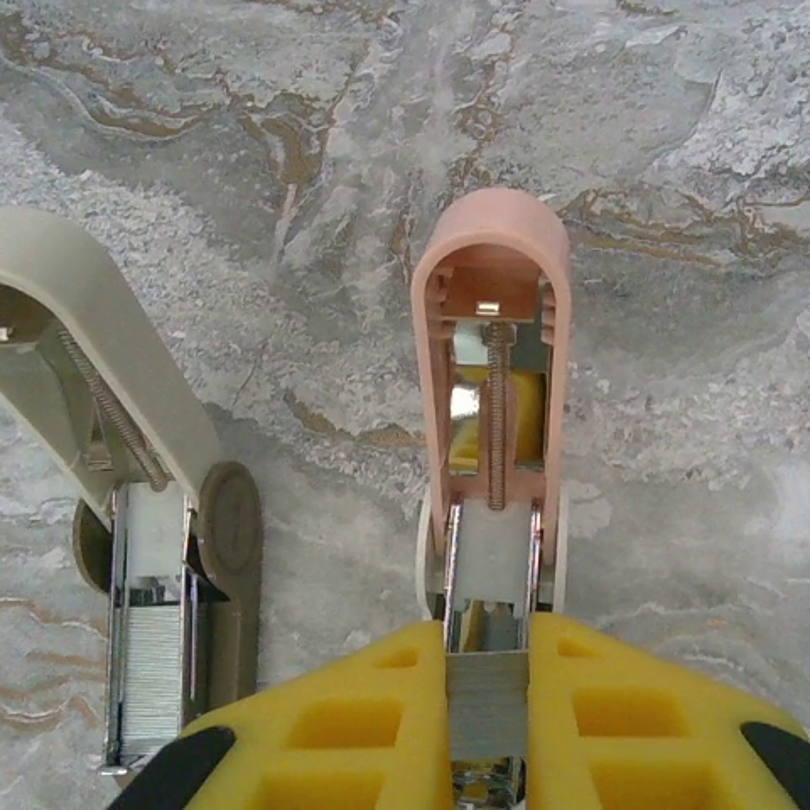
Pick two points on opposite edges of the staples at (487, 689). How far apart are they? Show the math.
Real size ≈ 1.7 cm
Opposite edges: (487, 652), (487, 758)
Size in pixels = 758 - 652 = 106 px
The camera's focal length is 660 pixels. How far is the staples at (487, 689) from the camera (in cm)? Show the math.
Depth = focal length * real size / size in pixels = 660 * 1.7 / 106 = 10.6 cm
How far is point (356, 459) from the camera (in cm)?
15.0
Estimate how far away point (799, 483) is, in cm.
14.0
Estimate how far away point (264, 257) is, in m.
0.166
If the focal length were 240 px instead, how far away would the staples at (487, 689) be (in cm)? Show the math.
Depth = focal length * real size / size in pixels = 240 * 1.7 / 106 = 3.8 cm
